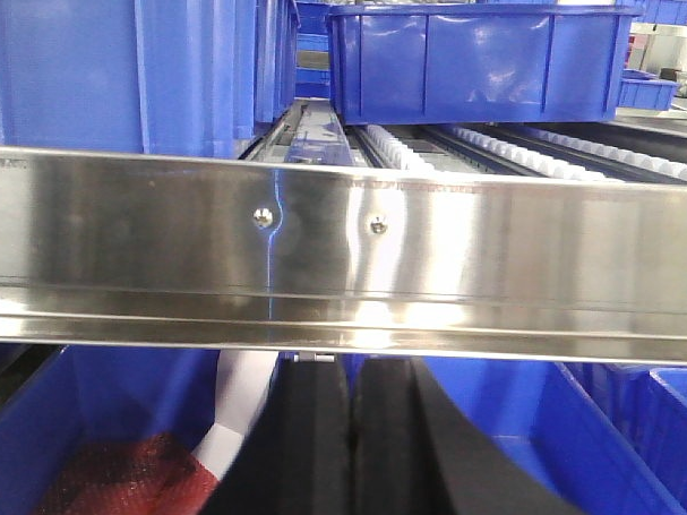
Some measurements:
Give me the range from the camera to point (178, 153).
~303 mm
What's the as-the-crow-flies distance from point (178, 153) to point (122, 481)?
~640 mm
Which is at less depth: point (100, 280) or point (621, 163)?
point (100, 280)
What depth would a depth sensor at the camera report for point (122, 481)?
~785 mm
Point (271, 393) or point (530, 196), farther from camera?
point (530, 196)
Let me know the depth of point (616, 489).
~760 mm
